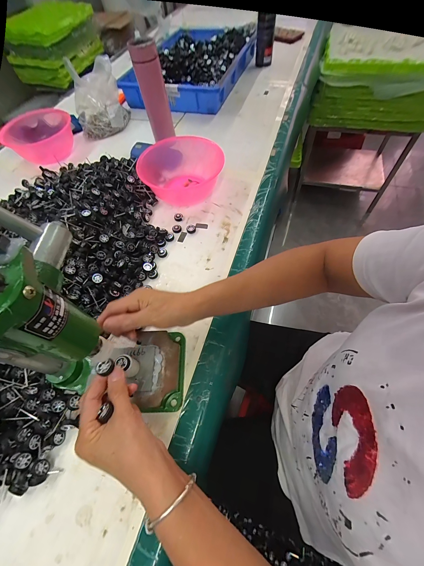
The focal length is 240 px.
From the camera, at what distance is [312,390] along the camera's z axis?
1.113ft

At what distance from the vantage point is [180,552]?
212mm

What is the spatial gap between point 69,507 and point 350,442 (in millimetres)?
350

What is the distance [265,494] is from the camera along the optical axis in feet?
2.442

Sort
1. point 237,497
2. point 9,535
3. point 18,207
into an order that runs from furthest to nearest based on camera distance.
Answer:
1. point 237,497
2. point 18,207
3. point 9,535

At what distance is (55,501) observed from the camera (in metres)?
0.305

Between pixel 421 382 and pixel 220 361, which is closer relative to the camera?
pixel 421 382

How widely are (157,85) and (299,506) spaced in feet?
3.049

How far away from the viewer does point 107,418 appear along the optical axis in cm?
25.6

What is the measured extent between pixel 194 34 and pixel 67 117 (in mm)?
830

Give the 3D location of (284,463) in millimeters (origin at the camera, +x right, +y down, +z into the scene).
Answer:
(125, 311, 408)

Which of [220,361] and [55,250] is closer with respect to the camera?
[55,250]

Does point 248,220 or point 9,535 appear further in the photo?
point 248,220

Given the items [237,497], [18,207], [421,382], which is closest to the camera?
[421,382]

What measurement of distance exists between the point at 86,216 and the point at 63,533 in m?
0.485

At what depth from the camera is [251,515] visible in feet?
2.341

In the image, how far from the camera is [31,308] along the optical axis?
15.0 centimetres

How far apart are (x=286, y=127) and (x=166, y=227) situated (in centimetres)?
51.0

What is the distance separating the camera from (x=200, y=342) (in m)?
0.396

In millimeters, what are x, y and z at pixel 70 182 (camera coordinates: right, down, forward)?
(-325, -231, 545)

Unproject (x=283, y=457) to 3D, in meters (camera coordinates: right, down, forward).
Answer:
(0.125, 0.302, 0.411)

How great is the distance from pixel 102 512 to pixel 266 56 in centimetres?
154.8

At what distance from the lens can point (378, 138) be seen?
154.8cm
